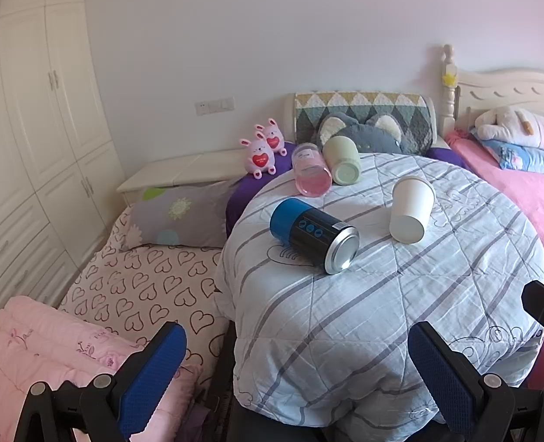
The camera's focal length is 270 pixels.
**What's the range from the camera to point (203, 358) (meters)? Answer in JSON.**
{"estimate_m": 0.70}

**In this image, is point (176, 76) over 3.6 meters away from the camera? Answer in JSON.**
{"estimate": false}

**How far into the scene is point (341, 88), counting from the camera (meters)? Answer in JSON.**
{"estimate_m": 1.27}

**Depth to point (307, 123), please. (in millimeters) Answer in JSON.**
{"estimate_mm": 1221}

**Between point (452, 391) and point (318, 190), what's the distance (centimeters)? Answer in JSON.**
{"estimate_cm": 45}

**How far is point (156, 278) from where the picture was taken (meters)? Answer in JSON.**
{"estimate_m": 1.03}

